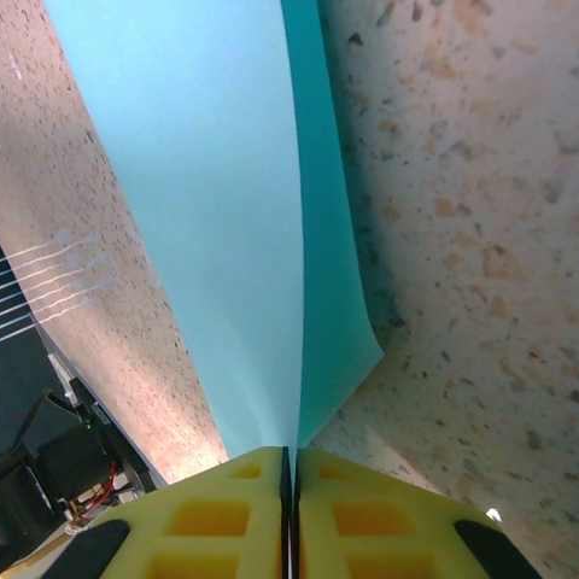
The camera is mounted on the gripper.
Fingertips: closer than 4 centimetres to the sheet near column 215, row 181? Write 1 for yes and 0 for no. 0
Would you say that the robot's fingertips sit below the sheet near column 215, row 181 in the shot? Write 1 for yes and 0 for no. 1
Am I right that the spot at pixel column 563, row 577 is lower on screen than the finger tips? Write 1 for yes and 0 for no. 1
